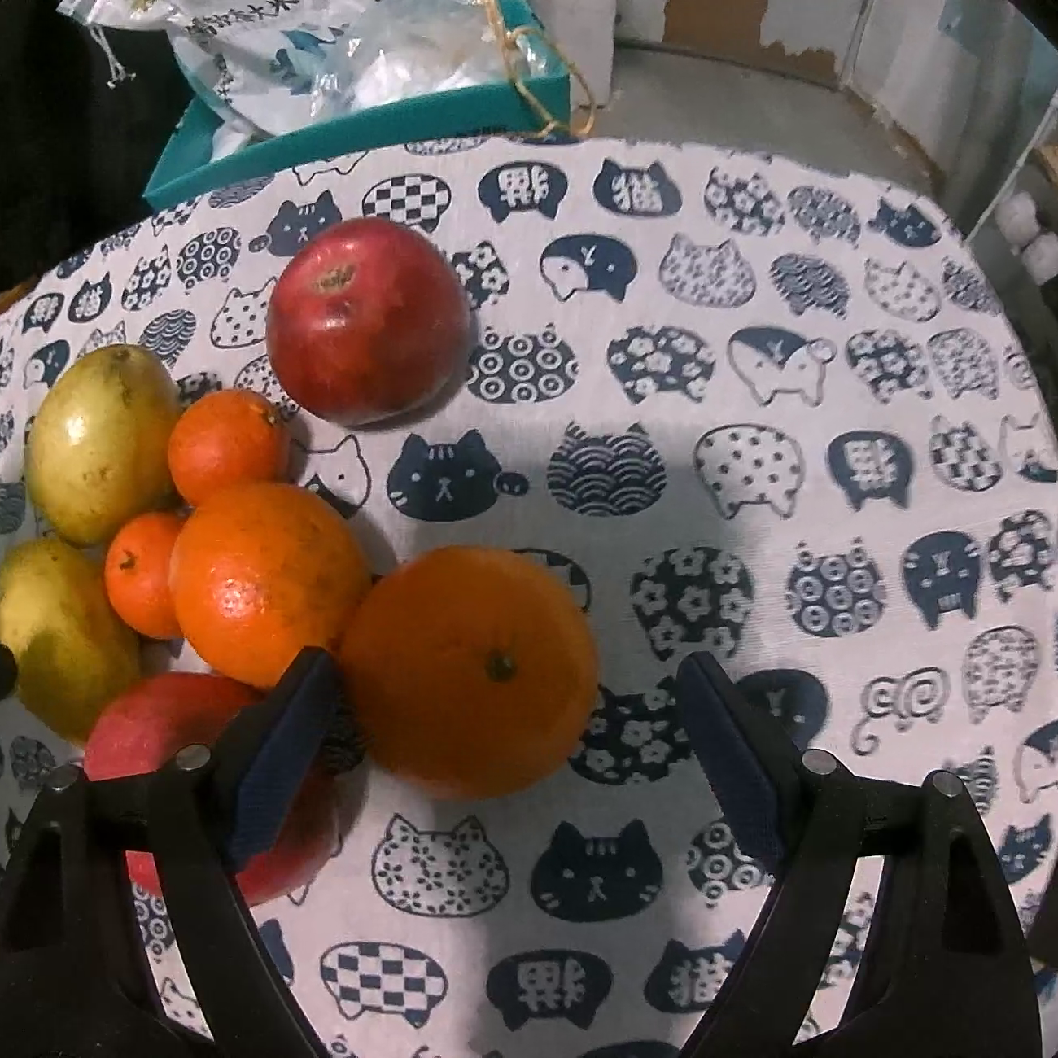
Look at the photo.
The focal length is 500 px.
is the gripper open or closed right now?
the gripper is open, with a wide gap between its two fingers.
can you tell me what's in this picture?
a black gripper is reaching over a table with a cat-print cloth, where red, orange and yellow-green fruits are grouped on the left and a teal box holding plastic bags sits at the back.
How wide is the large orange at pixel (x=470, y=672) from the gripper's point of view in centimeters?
I'd say 6.0 cm.
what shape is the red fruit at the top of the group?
round, like a ball
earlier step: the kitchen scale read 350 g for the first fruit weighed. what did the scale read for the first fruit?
the scale read 350 g for the first fruit.
